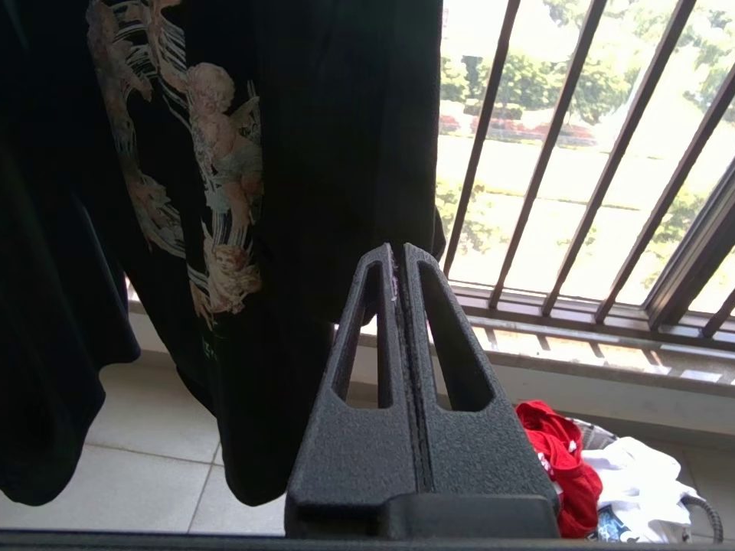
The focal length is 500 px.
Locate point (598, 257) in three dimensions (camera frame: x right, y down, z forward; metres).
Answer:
(0.521, -0.041, 1.139)

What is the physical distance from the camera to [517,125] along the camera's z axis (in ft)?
3.05

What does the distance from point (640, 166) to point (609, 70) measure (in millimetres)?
216

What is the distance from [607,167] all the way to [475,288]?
40.3cm

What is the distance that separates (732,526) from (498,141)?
107.0 centimetres

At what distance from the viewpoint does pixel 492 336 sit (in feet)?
3.92

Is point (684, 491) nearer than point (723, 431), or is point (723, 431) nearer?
point (684, 491)

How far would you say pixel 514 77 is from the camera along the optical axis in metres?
0.87

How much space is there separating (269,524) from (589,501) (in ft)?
2.27

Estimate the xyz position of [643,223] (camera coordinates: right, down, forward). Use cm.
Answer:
(58.0, -10.9, 106.2)

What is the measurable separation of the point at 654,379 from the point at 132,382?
51.71 inches

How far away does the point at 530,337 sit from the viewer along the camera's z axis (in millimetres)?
1203

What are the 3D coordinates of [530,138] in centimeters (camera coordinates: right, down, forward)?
(30.6, -25.8, 94.5)

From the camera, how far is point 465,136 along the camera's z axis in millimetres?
954

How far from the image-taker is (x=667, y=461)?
892mm

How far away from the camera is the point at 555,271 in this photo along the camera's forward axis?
117.0 centimetres

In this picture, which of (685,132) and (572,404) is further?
(572,404)

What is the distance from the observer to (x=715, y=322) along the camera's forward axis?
115.2 centimetres

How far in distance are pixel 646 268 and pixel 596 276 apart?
112mm

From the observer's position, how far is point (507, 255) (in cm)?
109.5
